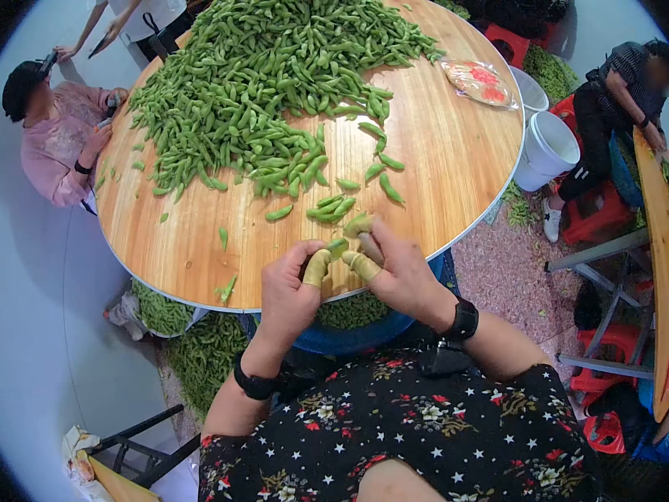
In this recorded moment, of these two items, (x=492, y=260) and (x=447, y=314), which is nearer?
(x=447, y=314)

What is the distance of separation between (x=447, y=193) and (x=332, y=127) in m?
0.212

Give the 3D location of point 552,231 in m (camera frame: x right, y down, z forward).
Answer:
(1.109, -0.103, 0.954)

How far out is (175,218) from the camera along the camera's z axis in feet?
1.250

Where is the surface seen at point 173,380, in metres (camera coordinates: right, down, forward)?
(-0.883, 0.700, 1.062)

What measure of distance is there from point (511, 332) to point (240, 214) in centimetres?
41.6

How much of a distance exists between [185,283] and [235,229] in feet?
0.401

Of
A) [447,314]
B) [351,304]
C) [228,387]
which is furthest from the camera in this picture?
[351,304]

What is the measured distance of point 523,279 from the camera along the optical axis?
0.999m

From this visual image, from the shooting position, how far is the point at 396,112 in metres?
0.386

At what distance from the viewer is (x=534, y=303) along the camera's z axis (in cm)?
96.1

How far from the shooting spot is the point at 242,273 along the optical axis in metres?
0.348

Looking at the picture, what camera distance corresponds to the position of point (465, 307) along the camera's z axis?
253mm

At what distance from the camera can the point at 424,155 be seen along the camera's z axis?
362 mm

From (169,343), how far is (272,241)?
44.13 inches

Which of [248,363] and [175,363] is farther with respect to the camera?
[175,363]

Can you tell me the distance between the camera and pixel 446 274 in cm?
52.8

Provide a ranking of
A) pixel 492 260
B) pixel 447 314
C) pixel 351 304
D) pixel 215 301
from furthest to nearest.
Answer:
1. pixel 492 260
2. pixel 351 304
3. pixel 215 301
4. pixel 447 314

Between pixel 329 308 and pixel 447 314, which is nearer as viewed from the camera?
pixel 447 314

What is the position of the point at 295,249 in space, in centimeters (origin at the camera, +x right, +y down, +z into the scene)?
(-4.2, -0.2, 27.4)

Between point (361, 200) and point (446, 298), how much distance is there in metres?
0.179

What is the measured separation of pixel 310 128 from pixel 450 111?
0.835ft

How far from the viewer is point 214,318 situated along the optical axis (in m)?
0.948
